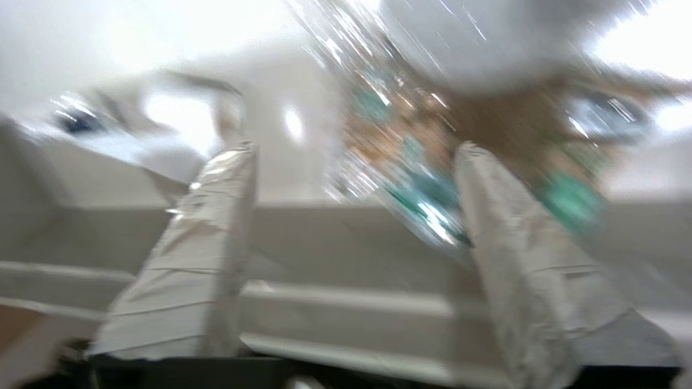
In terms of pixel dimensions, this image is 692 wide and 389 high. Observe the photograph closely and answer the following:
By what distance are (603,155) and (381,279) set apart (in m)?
0.226

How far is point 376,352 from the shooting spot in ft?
1.229

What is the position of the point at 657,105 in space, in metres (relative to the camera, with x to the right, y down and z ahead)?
(0.212, -0.061, 0.292)

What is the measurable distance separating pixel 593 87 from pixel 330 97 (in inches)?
9.42

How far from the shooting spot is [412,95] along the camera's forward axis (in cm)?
35.9

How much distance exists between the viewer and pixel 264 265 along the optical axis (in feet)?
1.614

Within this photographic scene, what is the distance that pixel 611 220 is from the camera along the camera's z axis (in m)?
0.396

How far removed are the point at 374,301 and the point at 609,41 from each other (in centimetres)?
29.3

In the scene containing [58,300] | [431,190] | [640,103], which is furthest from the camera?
[58,300]

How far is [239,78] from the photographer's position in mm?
475

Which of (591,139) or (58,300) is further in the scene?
(58,300)

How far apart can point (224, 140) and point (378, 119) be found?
0.656ft

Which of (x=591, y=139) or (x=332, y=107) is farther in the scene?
(x=332, y=107)

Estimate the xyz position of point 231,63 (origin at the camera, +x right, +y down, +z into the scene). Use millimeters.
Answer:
(-131, -150, 467)

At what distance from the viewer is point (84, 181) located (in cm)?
70.3

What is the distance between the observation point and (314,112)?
46.3 cm

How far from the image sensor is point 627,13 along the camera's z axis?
1.016ft

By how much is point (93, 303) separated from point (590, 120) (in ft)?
1.991

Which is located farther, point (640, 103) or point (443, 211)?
point (443, 211)

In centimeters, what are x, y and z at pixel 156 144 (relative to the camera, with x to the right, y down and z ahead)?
(-27.2, -7.1, 58.2)

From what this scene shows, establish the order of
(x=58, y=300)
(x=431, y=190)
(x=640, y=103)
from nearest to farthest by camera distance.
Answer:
(x=640, y=103) → (x=431, y=190) → (x=58, y=300)

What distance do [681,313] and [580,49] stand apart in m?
0.208

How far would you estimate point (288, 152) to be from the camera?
0.511 metres
